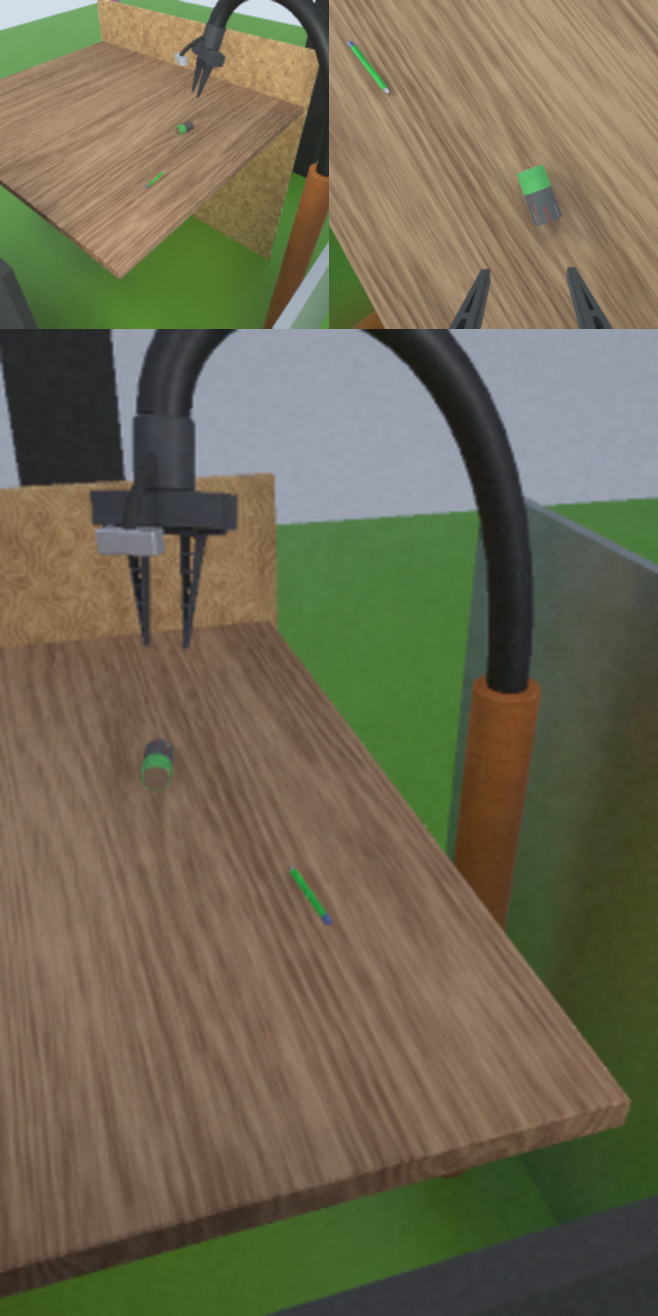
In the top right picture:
Q: How far off is the pen from whoever took this picture? A rough figure will do. Answer in a sentence.
A: The distance between the lens and the pen is 0.27 m.
Q: The pen: left or right of the hand? Answer in a sentence.
A: The pen lies to the gripper's left.
Q: How far in front of the end effector tip, along its axis, is the battery? A rough figure will do. Answer in a sentence.
A: Along where the gripper points, the separation between its tips and the battery is 0.12 m.
Q: Is the target, the battery, left or right of where the fingers are? Answer in a sentence.
A: Relative to my fingers, the battery is on my right.
